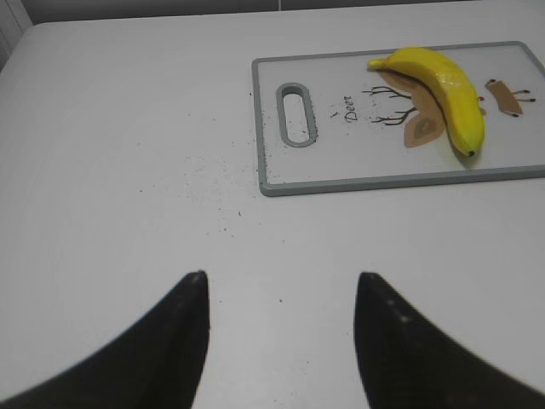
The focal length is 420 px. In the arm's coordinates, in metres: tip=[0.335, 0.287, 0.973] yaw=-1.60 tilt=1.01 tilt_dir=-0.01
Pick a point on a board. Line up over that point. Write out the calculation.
Board: pixel (341, 170)
Spot straight below the gripper: below the picture
Offset right in the picture ≈ 0.056 m
Offset up in the picture ≈ 0.229 m
Picture right, in the arm's axes = (cos(yaw), sin(yaw)) = (cos(-1.60), sin(-1.60)) = (-0.029, -1.000)
Picture up, in the arm's axes = (-sin(yaw), cos(yaw)) = (1.000, -0.029)
Move = offset right × picture right + offset up × picture up = 0.056 × (-0.029, -1.000) + 0.229 × (1.000, -0.029) = (0.227, -0.063) m
New position = tip + move = (0.335, 0.287) + (0.227, -0.063) = (0.562, 0.224) m
Length of the move = √(0.227² + (-0.063)²) = 0.236 m
Lined up to begin with (within 0.02 m)? 0.236 ≥ 0.02, so no
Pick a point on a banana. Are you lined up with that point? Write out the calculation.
Banana: pixel (443, 89)
Spot straight below the gripper: below the picture
Offset right in the picture ≈ 0.170 m
Offset up in the picture ≈ 0.316 m
Picture right, in the arm's axes = (cos(yaw), sin(yaw)) = (cos(-1.60), sin(-1.60)) = (-0.029, -1.000)
Picture up, in the arm's axes = (-sin(yaw), cos(yaw)) = (1.000, -0.029)
Move = offset right × picture right + offset up × picture up = 0.170 × (-0.029, -1.000) + 0.316 × (1.000, -0.029) = (0.311, -0.179) m
New position = tip + move = (0.335, 0.287) + (0.311, -0.179) = (0.646, 0.108) m
Length of the move = √(0.311² + (-0.179)²) = 0.359 m
Lined up (within 0.02 m)? 0.359 ≥ 0.02, so no
